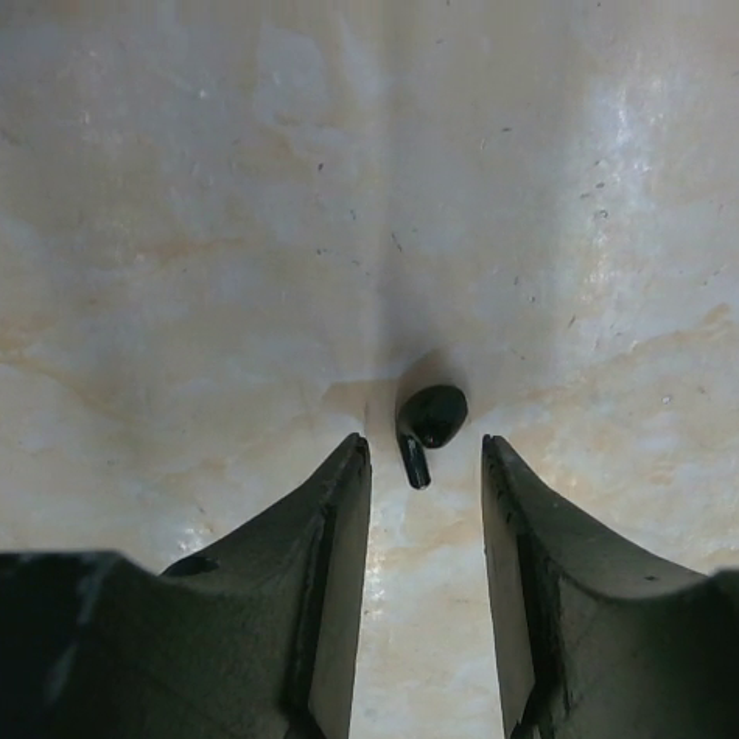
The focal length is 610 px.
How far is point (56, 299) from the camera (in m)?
0.13
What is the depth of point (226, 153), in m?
0.12
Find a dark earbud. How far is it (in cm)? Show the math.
Location: (431, 419)
Opposite edges: (397, 416), (445, 443)
Size in the image = √((445 - 397)² + (443 - 416)²) = 55 px
Actual size ≈ 1.3 cm
Distance from the camera = focal length · actual size / size in the image = 610 · 1.3 / 55 = 14.4 cm
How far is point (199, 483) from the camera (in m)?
0.16
